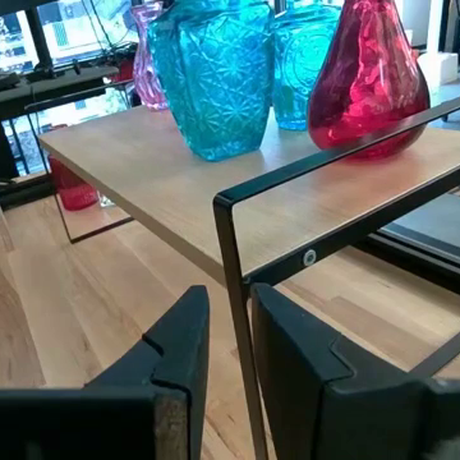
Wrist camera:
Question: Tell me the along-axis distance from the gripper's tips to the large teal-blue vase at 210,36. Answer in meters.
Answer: 0.185

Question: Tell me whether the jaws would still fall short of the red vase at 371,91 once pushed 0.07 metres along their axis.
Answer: Yes.

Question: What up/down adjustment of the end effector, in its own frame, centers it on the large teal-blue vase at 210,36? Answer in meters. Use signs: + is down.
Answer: -0.078

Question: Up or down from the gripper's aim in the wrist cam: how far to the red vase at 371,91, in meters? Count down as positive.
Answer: -0.047

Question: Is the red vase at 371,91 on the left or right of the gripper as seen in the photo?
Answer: right

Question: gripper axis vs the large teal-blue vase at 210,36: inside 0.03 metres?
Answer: No.

